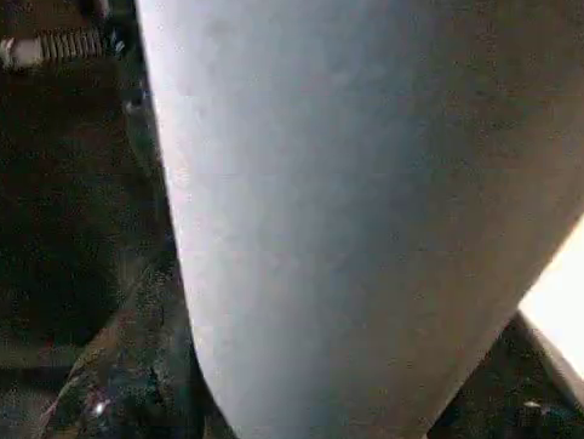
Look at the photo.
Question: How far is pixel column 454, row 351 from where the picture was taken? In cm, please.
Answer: It's about 6.5 cm away.

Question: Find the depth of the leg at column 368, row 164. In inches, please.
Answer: Roughly 1.7 in from the viewpoint.

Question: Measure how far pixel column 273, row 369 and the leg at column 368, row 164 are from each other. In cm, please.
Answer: roughly 3.5 cm

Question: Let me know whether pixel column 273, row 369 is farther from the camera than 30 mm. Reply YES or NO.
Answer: YES.

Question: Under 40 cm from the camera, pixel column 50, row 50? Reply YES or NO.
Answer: YES.

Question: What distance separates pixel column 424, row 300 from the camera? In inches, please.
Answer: 2.2 in, roughly.

